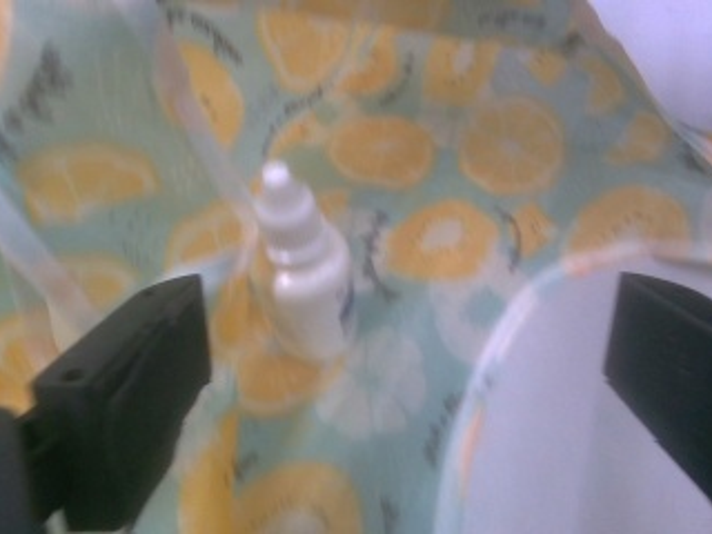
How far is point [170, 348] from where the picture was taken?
78 mm from the camera.
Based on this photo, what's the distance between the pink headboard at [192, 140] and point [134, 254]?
I can't find the pink headboard in this picture.
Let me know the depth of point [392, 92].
Depth: 251 mm.
